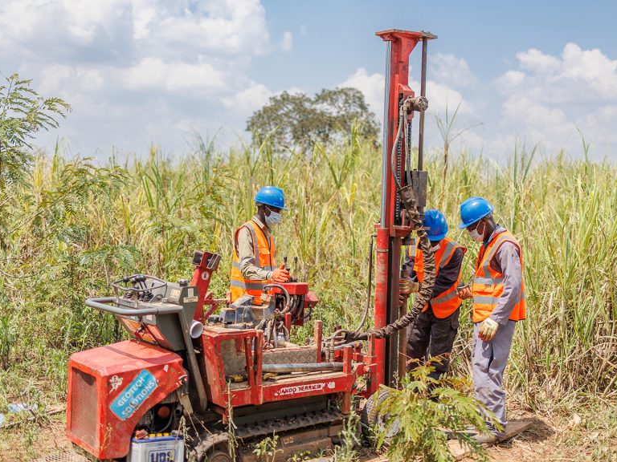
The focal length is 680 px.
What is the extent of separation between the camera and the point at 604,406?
6367mm

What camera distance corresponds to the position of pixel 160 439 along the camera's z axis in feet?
14.2

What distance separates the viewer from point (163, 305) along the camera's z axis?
4399 mm

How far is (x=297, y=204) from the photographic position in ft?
30.2

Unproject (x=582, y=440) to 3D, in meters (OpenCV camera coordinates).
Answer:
(2.33, 1.78, 5.81)

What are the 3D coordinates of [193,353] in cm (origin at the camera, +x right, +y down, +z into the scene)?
(-76, 81, 452)

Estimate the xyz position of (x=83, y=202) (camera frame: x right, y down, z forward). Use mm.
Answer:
(-2378, -301, 7192)

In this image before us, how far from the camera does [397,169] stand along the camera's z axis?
5498mm

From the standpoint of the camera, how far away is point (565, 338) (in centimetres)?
649

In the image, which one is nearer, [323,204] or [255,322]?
[255,322]

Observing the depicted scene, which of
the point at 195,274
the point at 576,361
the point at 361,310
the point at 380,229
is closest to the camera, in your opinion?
the point at 195,274

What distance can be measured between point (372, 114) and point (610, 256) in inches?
648

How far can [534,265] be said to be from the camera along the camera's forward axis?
22.5ft

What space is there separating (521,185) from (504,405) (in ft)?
10.2

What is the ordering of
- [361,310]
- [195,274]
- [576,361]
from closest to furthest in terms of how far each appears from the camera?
[195,274] < [576,361] < [361,310]

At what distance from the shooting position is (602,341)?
662cm

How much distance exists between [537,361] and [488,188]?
3254mm

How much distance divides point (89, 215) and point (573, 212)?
5.60 meters

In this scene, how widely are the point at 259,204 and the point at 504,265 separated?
2.20 m

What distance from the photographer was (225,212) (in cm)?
900

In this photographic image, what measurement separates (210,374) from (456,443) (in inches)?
94.0

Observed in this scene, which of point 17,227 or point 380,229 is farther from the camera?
point 17,227
